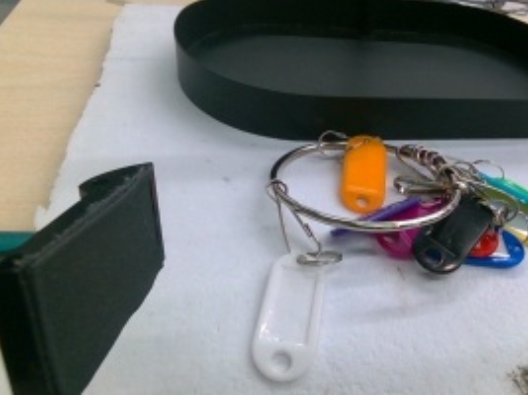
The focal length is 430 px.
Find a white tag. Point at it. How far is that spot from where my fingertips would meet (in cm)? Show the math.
Where the fingertips would meet: pixel (359, 186), depth: about 11.4 cm
White tag: pixel (285, 338), depth: about 15.2 cm
Ahead = object depth - fingertip depth = 15.2 - 11.4 = 3.8 cm
Right of the fingertips: about -2.3 cm
Down from the fingertips: about 5.7 cm
Total distance = sqrt(ahead^2 + right^2 + down^2) = sqrt(3.8^2 + (-2.3)^2 + 5.7^2) = 7.2 cm
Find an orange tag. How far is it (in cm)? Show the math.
Location: (360, 184)
Edges: (343, 174), (384, 174)
Size in pixels = 384 - 343 = 41 px
Actual size: about 2.1 cm
Distance = focal length * actual size / size in pixels = 430 * 2.1 / 41 = 22.0 cm
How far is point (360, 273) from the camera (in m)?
0.18
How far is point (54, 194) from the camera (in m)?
0.19
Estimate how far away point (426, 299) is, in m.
0.17
